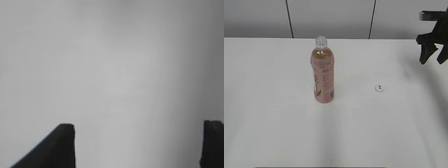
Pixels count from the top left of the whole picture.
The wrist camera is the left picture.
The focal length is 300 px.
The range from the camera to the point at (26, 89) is 0.240 meters.
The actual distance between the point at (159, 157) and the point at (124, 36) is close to 0.104 meters.
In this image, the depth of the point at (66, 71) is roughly 0.229 meters.
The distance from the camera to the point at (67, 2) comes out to 0.209 meters.
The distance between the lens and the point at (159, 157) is 0.245 meters.
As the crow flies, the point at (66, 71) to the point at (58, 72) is 0.006 meters.
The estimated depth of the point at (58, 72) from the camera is 0.231 meters.
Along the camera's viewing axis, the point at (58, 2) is 0.210 meters out.
